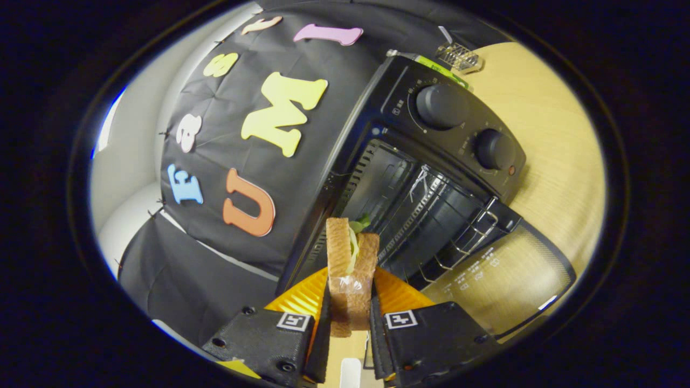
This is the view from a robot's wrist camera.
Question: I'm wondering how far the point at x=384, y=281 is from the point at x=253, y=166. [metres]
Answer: 0.662

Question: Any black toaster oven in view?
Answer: Yes.

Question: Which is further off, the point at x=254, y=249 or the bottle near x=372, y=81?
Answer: Not in view.

